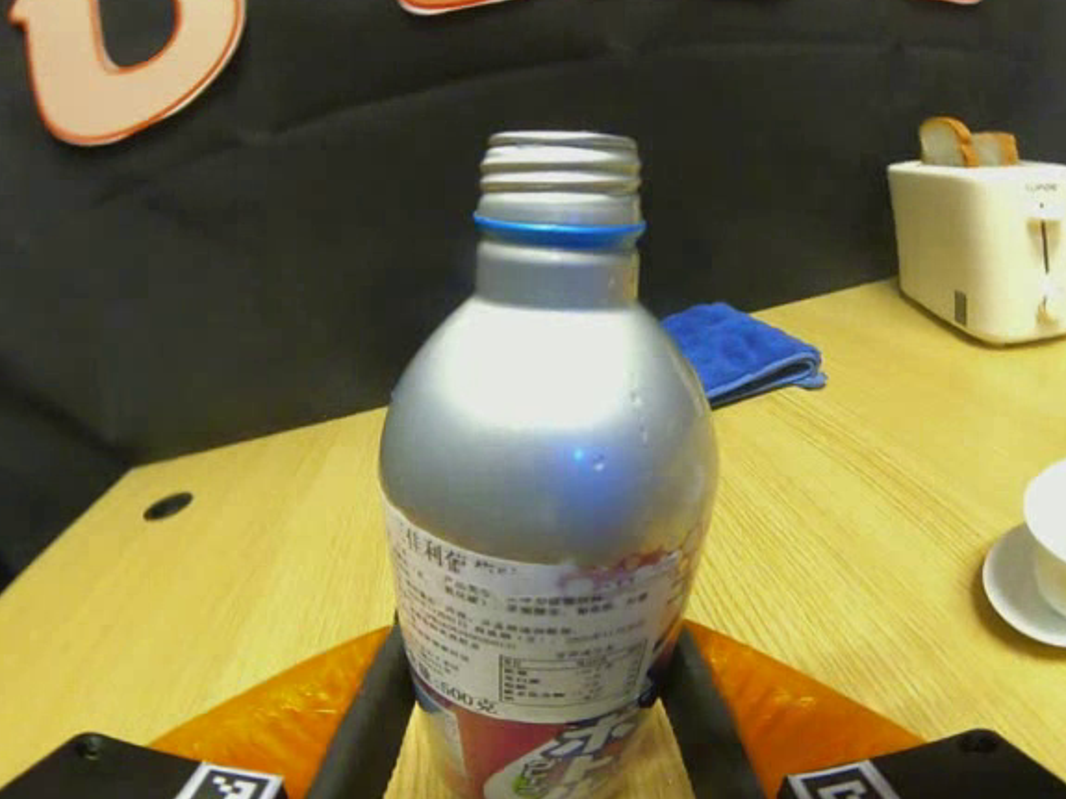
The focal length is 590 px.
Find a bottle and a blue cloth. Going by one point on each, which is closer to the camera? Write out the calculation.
Bottle: at (545, 449), depth ≈ 7.5 cm
Blue cloth: at (744, 356), depth ≈ 42.0 cm
Depths: 7.5 < 42.0
Closer to the camera: bottle
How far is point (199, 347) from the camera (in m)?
0.492
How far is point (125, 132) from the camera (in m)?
0.385
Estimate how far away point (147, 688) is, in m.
0.222
